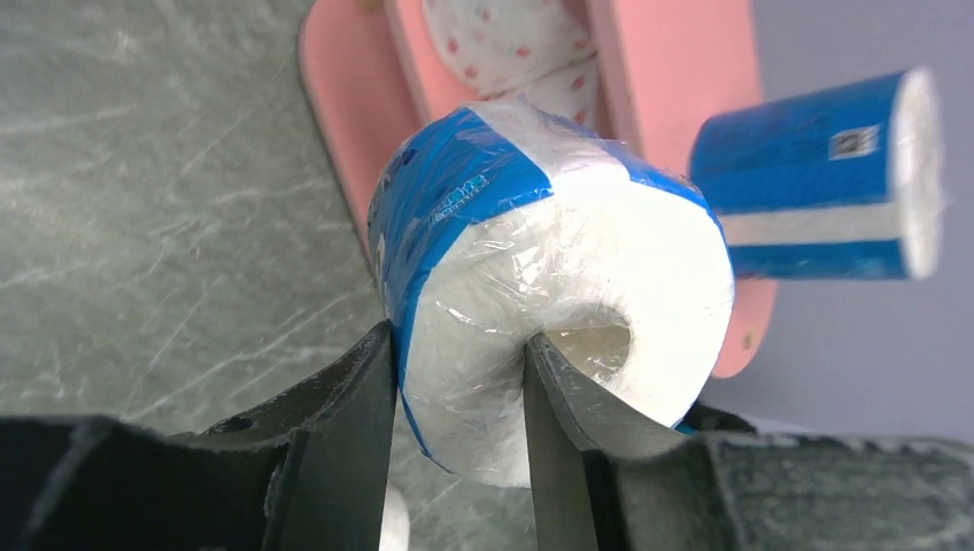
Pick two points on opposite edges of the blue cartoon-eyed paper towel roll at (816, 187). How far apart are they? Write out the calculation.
Actual size: about 10.1 cm
Edge pixels: (816, 92), (816, 278)
Apparent size = 278 - 92 = 186 px
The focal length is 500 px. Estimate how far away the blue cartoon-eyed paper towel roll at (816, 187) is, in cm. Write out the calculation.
Distance = focal length * actual size / apparent size = 500 * 10.1 / 186 = 27.2 cm
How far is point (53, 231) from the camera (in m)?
0.376
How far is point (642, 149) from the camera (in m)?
0.271
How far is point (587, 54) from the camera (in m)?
0.307
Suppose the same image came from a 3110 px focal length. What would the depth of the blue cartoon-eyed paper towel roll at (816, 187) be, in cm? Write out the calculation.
Distance = focal length * actual size / apparent size = 3110 * 10.1 / 186 = 168.9 cm
